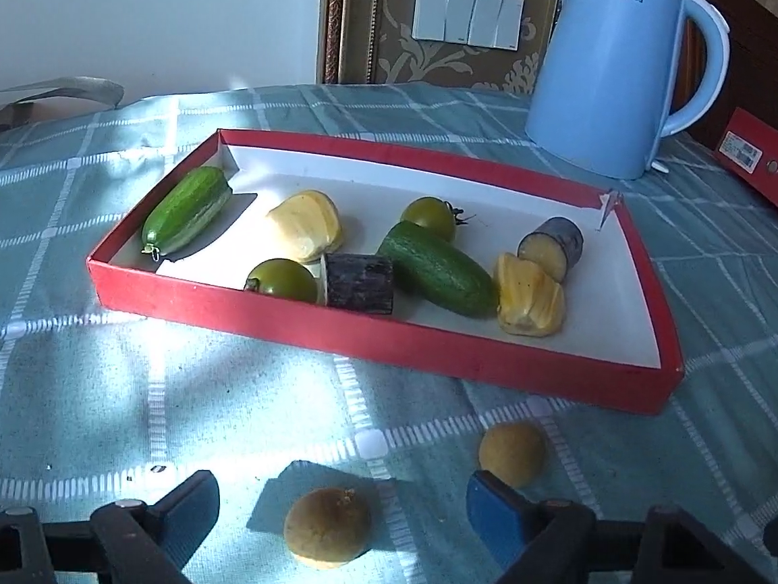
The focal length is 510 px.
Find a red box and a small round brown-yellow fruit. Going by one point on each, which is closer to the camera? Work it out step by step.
Red box: at (752, 150), depth ≈ 49.0 cm
Small round brown-yellow fruit: at (328, 525), depth ≈ 16.3 cm
Depths: 16.3 < 49.0
Answer: small round brown-yellow fruit
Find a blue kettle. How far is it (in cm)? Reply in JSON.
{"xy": [605, 80], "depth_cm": 39.9}
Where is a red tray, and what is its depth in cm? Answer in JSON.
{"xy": [613, 346], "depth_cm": 26.5}
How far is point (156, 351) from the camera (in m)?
0.240
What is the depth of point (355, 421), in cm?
22.2
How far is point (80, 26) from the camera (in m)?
0.490
